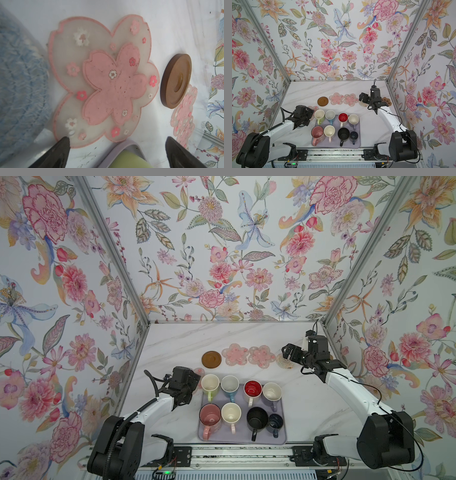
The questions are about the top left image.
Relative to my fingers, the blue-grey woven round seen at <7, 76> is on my left.
